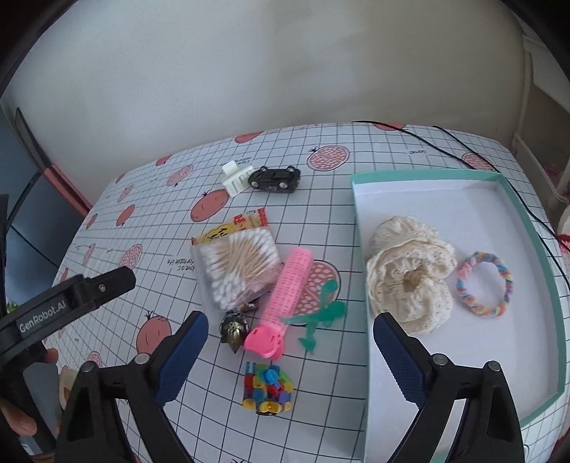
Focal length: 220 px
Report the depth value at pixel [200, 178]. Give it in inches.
Its depth is about 15.2 in.
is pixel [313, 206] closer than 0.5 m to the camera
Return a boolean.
true
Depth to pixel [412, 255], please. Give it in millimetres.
Pixel [412, 255] sits about 143 mm away.
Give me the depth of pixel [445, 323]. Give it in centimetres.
15.1 cm.
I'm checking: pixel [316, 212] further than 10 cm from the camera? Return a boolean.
true
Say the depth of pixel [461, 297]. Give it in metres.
About 0.152 m from the camera.
